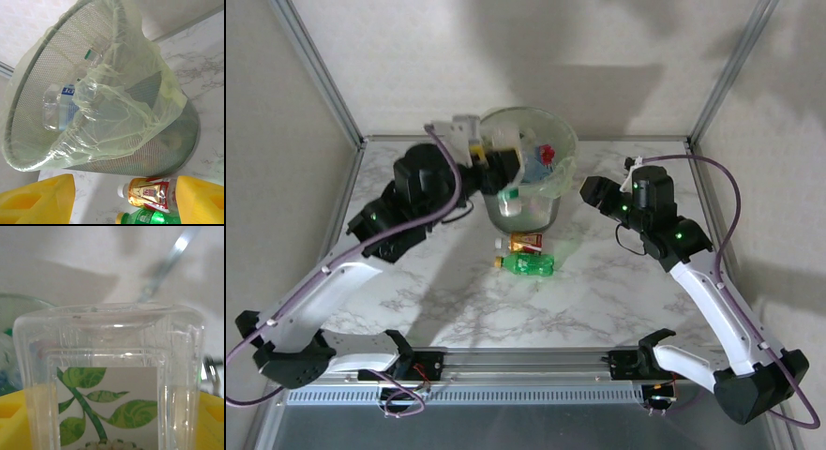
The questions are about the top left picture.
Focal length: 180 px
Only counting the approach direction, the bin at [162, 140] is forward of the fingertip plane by 6.6 in.
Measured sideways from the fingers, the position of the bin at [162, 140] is 2.2 in to the right.
